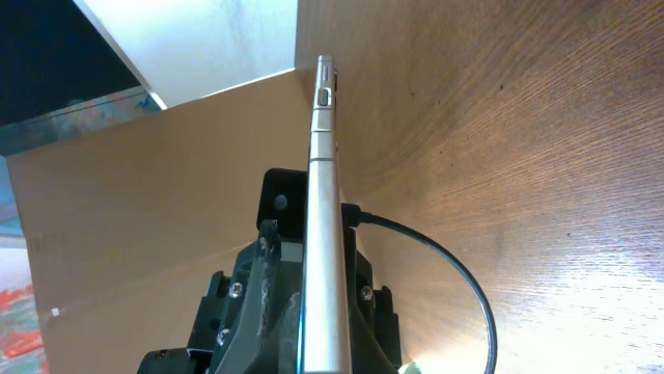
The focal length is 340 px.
Q: Depth-wise, which is further back, pixel (x=633, y=167) or pixel (x=34, y=139)?
A: pixel (x=34, y=139)
Q: Please report the distance between the lens and pixel (x=402, y=240). Report lengths in cm.
A: 58.1 centimetres
Q: Work out how far pixel (x=633, y=281) is from the camera's viewpoint. Report lengths in cm.
A: 21.0 centimetres
